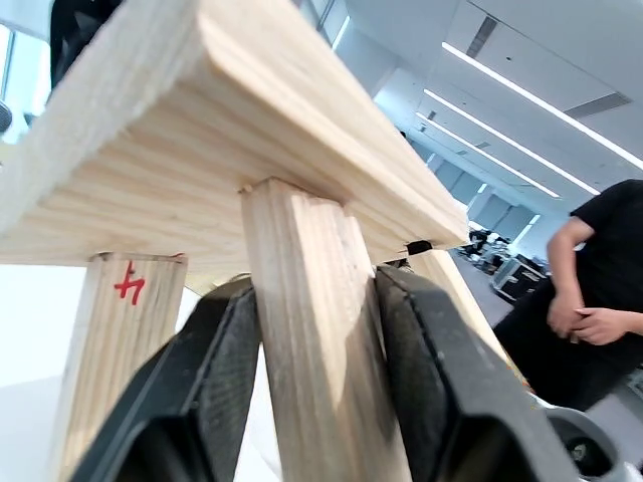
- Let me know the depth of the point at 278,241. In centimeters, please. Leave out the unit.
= 8
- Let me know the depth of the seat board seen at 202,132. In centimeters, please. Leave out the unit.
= 6
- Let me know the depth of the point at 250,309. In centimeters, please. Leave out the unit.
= 8
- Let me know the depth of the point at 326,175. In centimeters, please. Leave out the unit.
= 8
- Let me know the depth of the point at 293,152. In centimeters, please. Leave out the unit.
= 7
